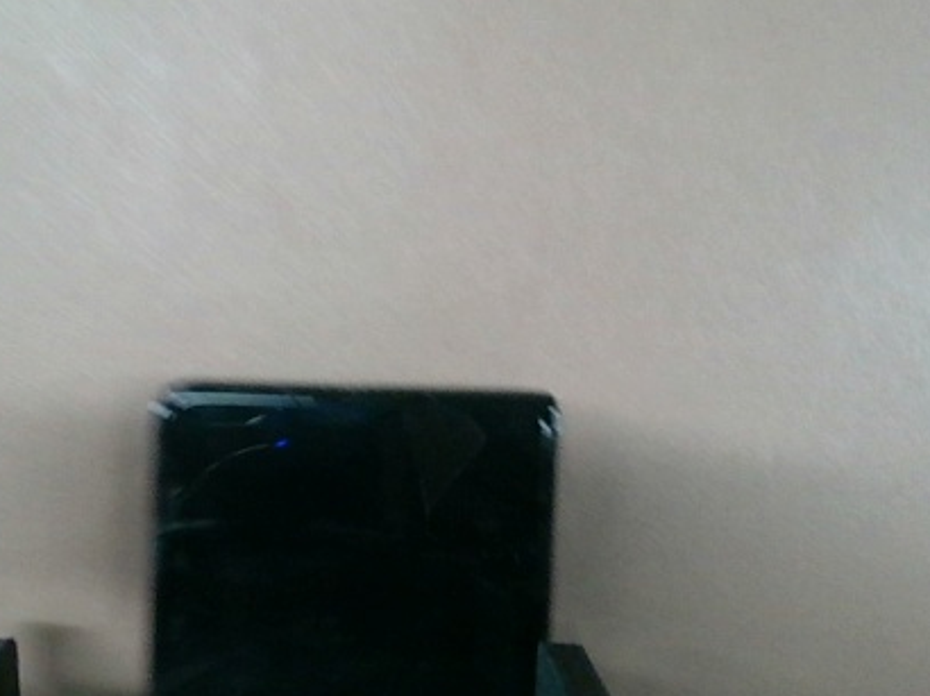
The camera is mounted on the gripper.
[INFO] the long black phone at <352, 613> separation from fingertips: 2.4 cm
